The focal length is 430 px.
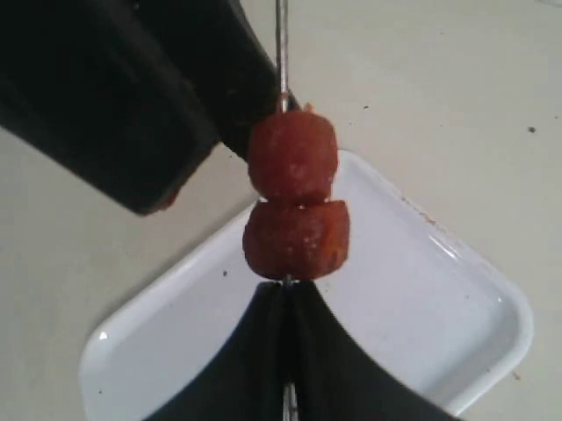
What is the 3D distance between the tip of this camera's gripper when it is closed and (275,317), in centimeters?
2.5

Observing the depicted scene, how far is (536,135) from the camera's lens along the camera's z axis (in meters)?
0.290

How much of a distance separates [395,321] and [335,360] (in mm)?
193

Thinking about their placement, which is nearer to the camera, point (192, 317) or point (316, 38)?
point (192, 317)

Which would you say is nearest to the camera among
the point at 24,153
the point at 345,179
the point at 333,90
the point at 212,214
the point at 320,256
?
the point at 320,256

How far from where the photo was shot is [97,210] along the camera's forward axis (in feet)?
1.395

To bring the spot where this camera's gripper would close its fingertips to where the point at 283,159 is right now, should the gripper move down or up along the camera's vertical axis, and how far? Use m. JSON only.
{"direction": "up", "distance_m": 0.042}

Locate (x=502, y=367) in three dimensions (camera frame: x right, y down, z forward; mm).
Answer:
(111, 87, 216)

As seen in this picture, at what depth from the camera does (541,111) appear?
29.8 cm

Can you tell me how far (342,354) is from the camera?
0.262 ft

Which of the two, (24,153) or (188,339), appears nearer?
(188,339)

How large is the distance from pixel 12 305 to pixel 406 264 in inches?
13.77

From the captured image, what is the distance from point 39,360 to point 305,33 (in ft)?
1.272

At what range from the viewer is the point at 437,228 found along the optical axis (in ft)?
0.893

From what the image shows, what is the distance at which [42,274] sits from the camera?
1.329ft

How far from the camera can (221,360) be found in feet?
0.261

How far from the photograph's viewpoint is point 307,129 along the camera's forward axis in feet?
0.349

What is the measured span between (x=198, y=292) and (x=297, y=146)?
242mm

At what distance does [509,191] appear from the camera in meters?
0.275

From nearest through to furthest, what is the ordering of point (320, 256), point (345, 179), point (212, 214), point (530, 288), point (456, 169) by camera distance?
point (320, 256)
point (530, 288)
point (456, 169)
point (345, 179)
point (212, 214)

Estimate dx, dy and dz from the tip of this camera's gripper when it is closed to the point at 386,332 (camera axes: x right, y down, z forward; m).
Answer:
(0.061, 0.048, 0.134)

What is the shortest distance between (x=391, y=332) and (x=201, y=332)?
0.130 m

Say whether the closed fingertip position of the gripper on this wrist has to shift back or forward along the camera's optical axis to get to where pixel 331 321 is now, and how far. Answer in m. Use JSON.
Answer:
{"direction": "back", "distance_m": 0.027}

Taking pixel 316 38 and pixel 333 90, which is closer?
pixel 333 90

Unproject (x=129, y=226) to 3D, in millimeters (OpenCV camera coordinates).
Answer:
(-136, 31, 395)

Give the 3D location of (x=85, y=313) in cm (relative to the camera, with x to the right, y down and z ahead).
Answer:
(-15.8, 9.9, 35.7)

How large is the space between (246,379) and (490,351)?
199mm
